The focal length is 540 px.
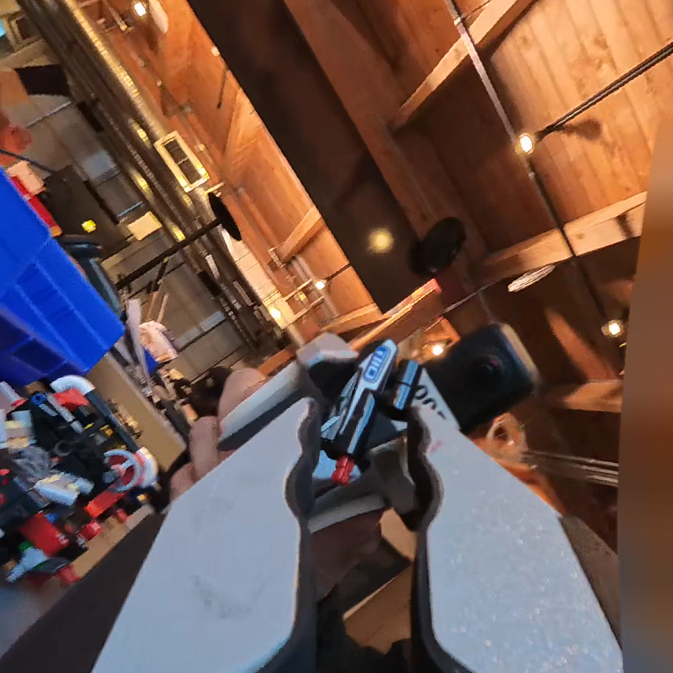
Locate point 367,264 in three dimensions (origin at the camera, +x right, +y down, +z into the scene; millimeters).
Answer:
(270, -500, 4595)

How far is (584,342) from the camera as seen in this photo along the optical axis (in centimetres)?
405.3

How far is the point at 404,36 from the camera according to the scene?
4197 millimetres

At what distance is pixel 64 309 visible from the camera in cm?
54.0

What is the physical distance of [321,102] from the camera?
4.567m

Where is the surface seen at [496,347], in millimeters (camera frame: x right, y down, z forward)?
(82, 9, 276)

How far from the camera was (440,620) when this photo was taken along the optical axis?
6.7 centimetres

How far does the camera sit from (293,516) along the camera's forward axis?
0.090m

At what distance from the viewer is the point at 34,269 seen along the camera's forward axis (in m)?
0.546

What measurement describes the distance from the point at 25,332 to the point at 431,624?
394 mm

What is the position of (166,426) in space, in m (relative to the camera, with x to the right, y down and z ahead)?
(-0.199, 0.115, 0.648)

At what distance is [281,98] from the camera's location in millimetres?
4604

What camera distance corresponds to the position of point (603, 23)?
2.984 m
